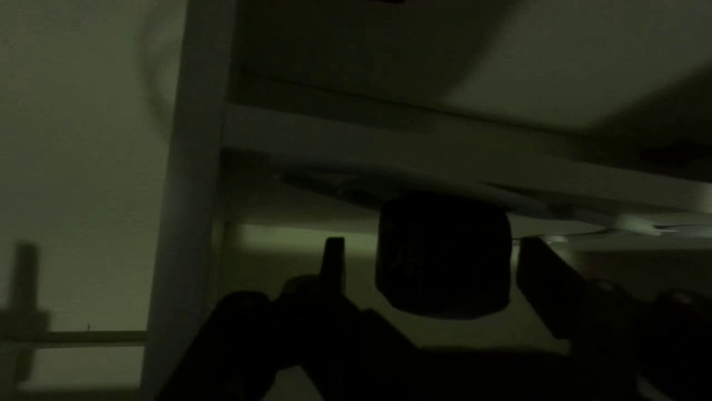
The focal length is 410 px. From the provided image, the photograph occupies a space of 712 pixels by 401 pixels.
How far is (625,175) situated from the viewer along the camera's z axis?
0.518 feet

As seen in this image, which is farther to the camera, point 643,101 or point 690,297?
point 643,101

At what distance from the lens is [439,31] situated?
1.180ft

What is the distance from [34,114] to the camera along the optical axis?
0.44 m

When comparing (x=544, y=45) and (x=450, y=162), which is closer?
(x=450, y=162)

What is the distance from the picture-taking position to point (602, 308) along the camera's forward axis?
0.10m

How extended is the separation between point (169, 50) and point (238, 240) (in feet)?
0.76

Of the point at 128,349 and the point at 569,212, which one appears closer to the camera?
the point at 569,212

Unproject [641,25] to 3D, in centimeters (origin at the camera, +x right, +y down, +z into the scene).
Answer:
(23.0, -14.4, 33.3)

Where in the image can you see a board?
(389, 128)

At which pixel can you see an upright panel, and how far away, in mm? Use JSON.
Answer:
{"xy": [189, 195], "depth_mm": 102}

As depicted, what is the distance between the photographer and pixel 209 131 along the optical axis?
105mm

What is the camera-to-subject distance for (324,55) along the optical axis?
1.378 feet

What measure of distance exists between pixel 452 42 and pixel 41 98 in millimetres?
432

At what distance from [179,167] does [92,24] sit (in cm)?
44.3

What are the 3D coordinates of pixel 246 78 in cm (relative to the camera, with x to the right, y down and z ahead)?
(-13.2, -14.5, 47.9)

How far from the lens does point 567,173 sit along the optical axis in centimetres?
14.8

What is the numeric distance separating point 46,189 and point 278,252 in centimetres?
25.8

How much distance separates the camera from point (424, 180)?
0.13m
